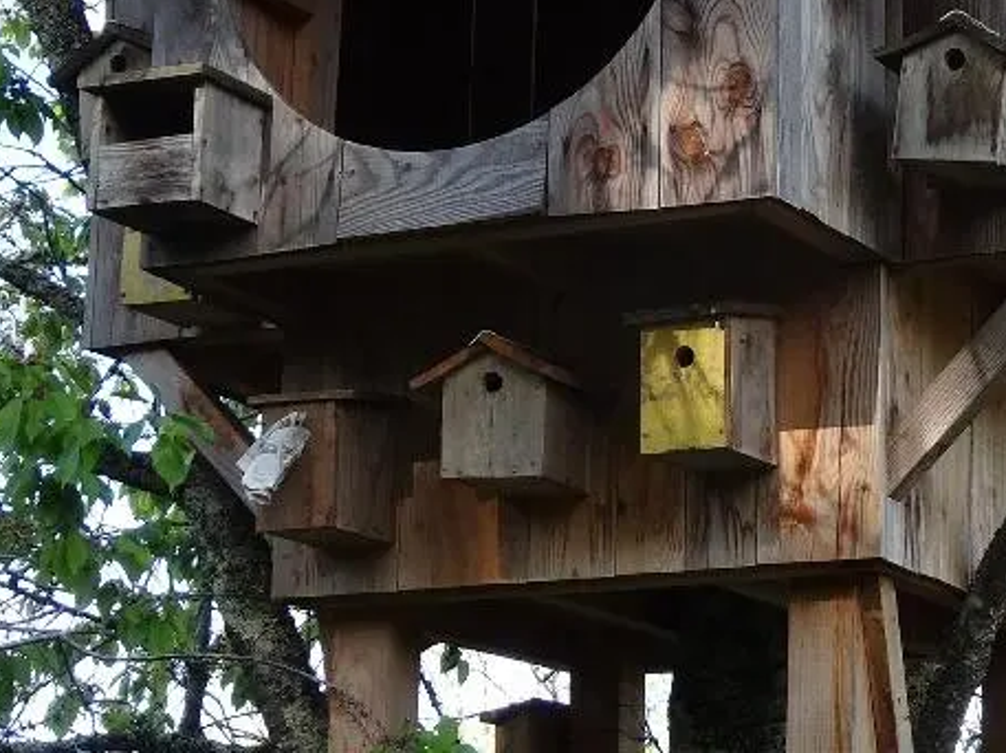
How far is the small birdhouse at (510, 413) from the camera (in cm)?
456.6
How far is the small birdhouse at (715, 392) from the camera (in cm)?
441.8
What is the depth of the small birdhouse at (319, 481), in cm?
479.3
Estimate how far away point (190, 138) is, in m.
4.61
